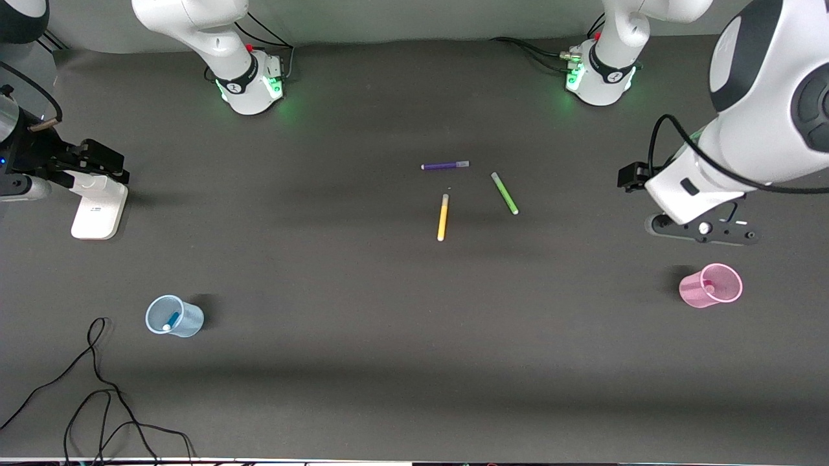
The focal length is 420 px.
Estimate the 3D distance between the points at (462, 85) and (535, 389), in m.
0.863
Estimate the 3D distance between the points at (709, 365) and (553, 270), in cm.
39.8
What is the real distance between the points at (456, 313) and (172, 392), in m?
0.699
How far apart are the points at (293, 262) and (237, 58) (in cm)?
55.1
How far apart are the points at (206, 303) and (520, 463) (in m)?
0.837
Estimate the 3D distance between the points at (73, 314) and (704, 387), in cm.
153.8
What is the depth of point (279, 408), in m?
0.978
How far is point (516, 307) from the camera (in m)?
1.035
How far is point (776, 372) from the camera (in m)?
0.953
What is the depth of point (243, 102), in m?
1.218
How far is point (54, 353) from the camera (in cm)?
104.9
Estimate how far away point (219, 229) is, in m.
1.144
